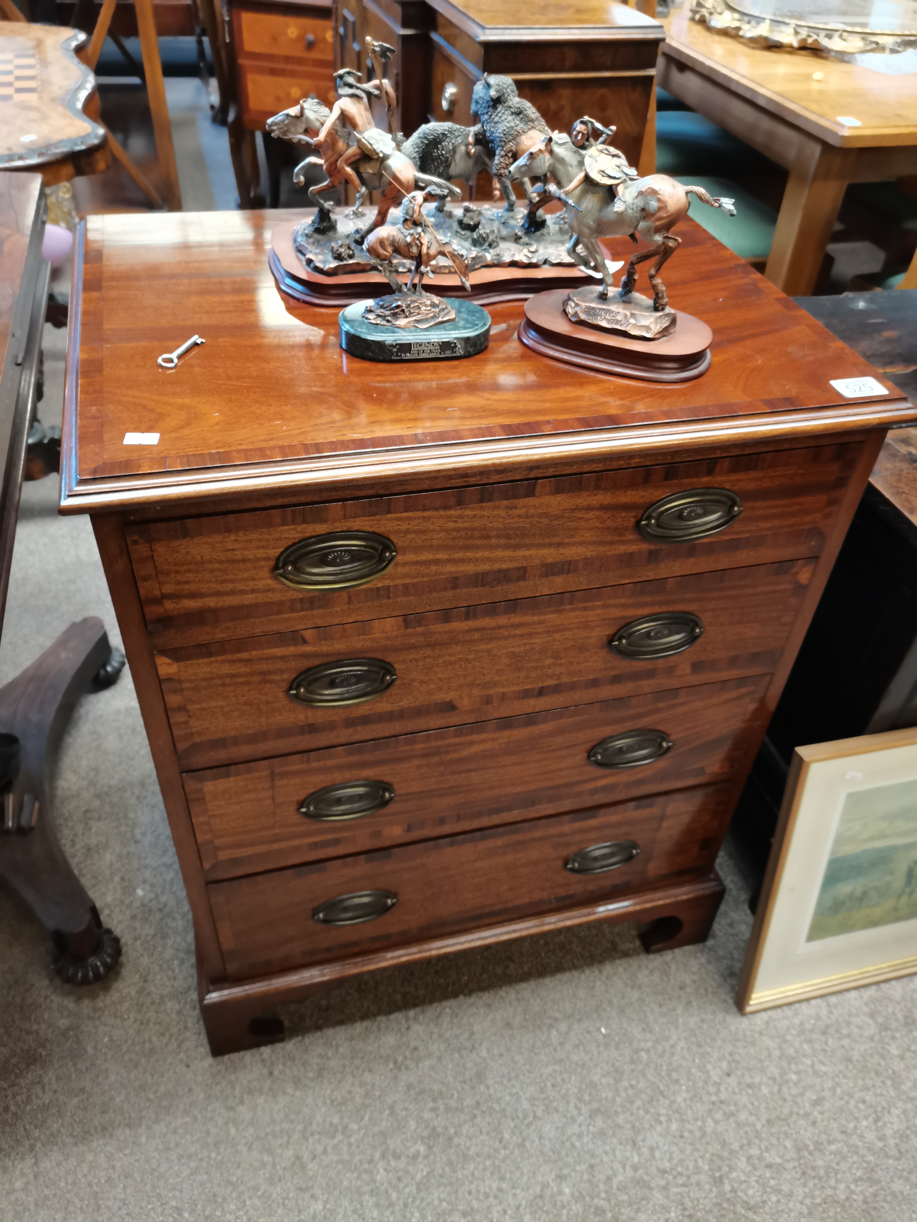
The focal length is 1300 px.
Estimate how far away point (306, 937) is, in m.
1.214
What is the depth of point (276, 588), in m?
0.944
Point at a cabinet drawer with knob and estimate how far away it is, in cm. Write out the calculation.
Pixel: (478, 543)
Endpoints: (141, 587), (840, 494)
Span in pixels = √((840 - 141)² + (587 - 494)²) = 705 px
True span ≈ 52.7 cm
Distance from the camera = focal length · true span / span in pixels = 1300 · 52.7 / 705 = 97.2 cm
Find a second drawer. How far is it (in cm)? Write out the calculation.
Pixel: (475, 662)
Endpoints: (171, 711), (797, 604)
Span in pixels = √((797 - 171)² + (711 - 604)²) = 635 px
True span ≈ 51.1 cm
Distance from the camera = focal length · true span / span in pixels = 1300 · 51.1 / 635 = 104.6 cm
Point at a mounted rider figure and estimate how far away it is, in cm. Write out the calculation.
Pixel: (358, 126)
Endpoints: (356, 205), (377, 44)
Span in pixels = √((377 - 356)² + (205 - 44)²) = 162 px
True span ≈ 12.8 cm
Distance from the camera = focal length · true span / span in pixels = 1300 · 12.8 / 162 = 102.7 cm
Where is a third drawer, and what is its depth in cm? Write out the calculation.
Pixel: (463, 778)
Endpoints: (194, 827), (757, 715)
Span in pixels = √((757 - 194)² + (827 - 715)²) = 574 px
True span ≈ 49.9 cm
Distance from the camera = focal length · true span / span in pixels = 1300 · 49.9 / 574 = 113.0 cm
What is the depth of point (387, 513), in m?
0.931
